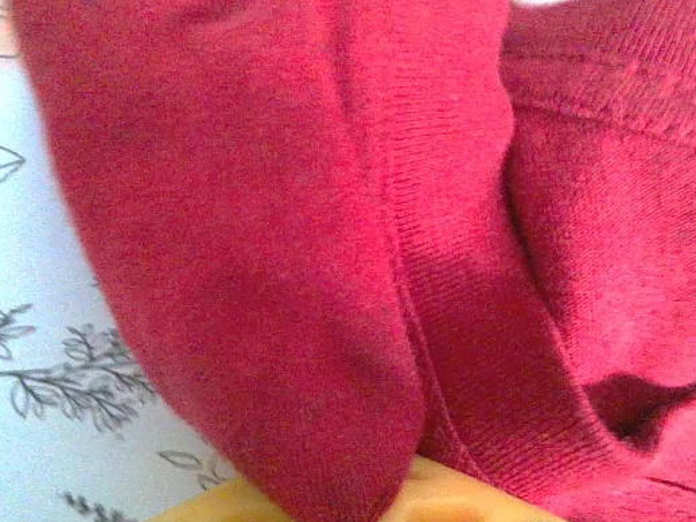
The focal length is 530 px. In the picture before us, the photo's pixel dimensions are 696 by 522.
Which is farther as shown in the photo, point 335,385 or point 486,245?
point 486,245

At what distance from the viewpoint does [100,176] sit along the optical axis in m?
0.080

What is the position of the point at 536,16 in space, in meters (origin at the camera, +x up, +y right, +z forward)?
(0.047, 0.037, 0.104)

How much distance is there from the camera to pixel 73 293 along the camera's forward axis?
85 millimetres

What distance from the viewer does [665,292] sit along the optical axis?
10.1cm

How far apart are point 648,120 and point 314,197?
6.1 cm

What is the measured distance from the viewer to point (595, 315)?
0.323 feet

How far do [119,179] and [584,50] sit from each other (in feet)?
0.269

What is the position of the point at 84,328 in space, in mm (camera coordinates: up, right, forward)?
(-11, -44, 86)

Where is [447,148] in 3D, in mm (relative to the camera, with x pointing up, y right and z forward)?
(20, 17, 93)

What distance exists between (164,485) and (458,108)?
8.6 cm

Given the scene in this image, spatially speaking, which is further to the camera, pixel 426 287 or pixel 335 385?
pixel 426 287

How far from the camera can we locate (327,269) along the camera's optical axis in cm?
7.6

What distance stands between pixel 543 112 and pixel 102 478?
10.2cm

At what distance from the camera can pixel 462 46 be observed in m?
0.094

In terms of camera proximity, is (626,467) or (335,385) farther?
(626,467)

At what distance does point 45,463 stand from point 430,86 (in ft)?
0.297

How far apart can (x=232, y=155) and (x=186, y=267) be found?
0.018 metres

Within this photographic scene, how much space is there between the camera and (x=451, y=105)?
0.305 feet

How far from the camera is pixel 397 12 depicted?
89mm

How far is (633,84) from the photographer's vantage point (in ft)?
0.302
